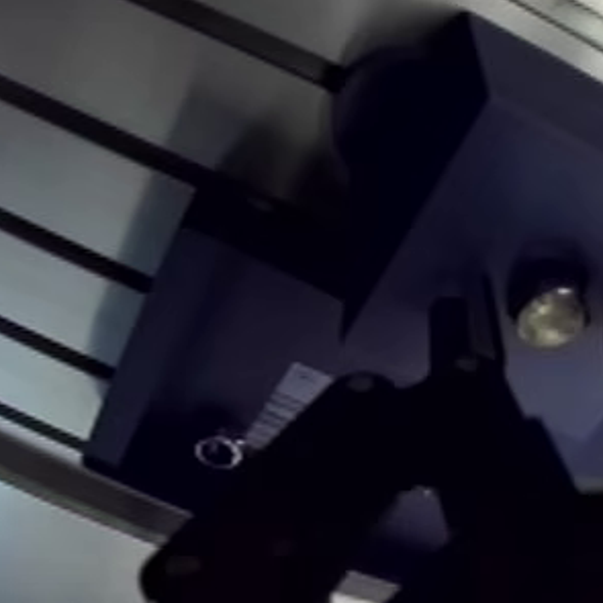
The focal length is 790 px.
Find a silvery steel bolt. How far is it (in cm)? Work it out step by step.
Pixel: (550, 311)
Edges: (518, 316), (585, 316)
Apparent size = 585 − 518 = 67 px
Real size ≈ 1.6 cm
Depth = focal length × real size ÷ apparent size = 790 × 1.6 ÷ 67 = 18.9 cm
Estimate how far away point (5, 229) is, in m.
0.26
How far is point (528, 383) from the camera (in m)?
0.20
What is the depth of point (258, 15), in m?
0.22
